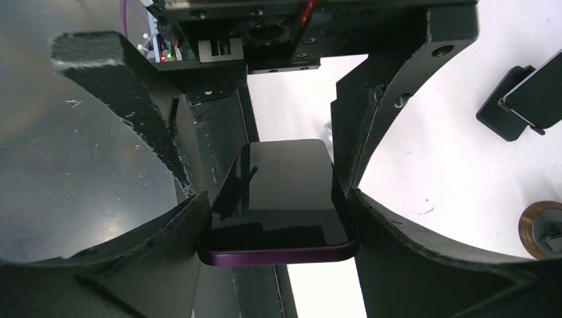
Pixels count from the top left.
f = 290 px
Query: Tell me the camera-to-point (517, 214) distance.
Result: 43.5 centimetres
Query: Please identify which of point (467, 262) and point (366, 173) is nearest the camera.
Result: point (467, 262)
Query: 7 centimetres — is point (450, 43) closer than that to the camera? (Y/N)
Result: N
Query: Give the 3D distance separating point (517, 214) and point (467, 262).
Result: 50.0 centimetres
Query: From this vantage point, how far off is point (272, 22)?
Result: 11.9 centimetres
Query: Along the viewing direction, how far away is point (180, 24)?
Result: 11.0 centimetres
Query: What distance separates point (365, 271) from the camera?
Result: 11.6 centimetres
